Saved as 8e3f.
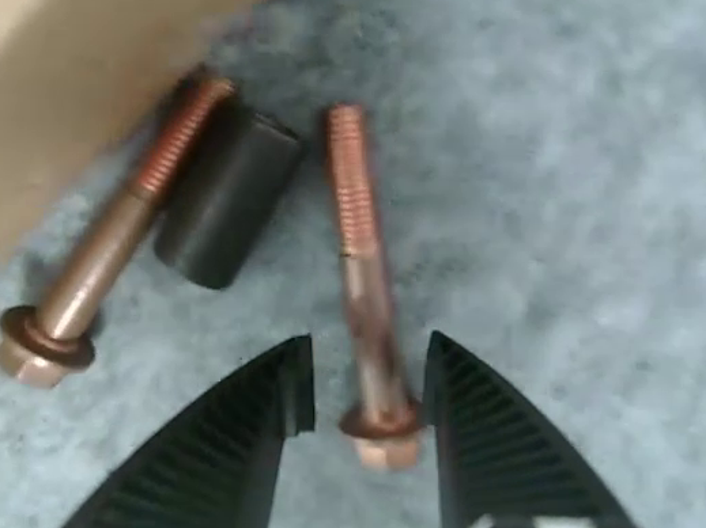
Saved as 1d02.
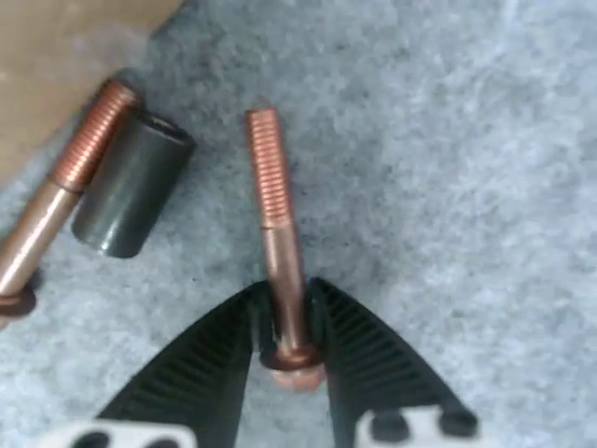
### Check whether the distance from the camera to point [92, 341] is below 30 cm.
Yes

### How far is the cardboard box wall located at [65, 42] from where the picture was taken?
7.8 cm

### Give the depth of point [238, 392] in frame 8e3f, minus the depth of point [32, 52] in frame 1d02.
3.5 cm

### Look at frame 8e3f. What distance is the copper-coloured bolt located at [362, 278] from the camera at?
12.7 cm

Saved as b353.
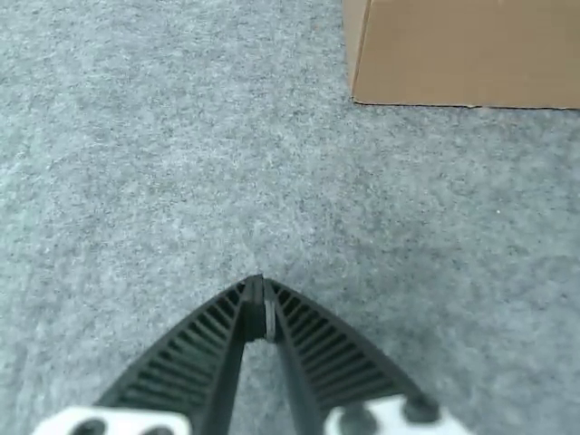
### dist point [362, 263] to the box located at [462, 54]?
11.7 cm

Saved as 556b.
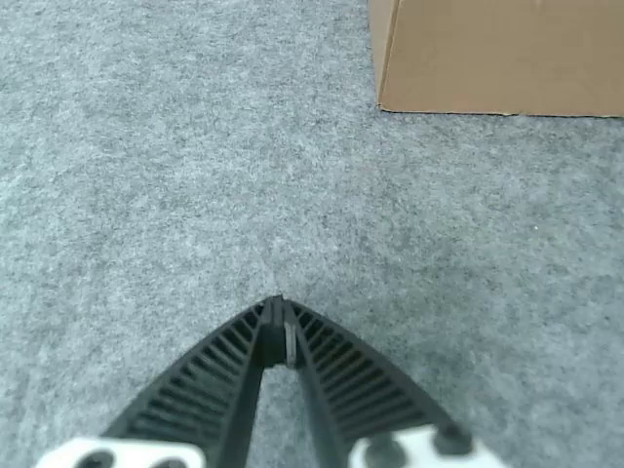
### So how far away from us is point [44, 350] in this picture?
17.1 cm

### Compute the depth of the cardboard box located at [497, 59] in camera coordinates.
20.6 cm

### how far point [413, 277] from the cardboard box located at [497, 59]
11.0 cm

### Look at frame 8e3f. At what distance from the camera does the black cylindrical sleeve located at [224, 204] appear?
11.9 cm

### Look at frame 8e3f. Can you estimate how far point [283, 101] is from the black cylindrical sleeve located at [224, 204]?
2.7 cm

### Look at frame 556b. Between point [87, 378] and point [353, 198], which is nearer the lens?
Point [87, 378]

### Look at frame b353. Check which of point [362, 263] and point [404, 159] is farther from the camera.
Point [404, 159]

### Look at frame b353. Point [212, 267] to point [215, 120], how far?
9.0 cm

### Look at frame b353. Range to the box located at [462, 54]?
20.6 cm

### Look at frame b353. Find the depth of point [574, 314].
17.4 cm

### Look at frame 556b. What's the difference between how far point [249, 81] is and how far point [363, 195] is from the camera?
4.1 cm

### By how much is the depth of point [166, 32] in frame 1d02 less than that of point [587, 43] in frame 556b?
9.1 cm

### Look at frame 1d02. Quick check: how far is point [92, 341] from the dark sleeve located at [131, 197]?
5.4 cm

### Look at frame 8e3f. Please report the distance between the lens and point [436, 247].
13.4 cm

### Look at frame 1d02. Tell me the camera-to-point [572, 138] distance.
10.9 cm

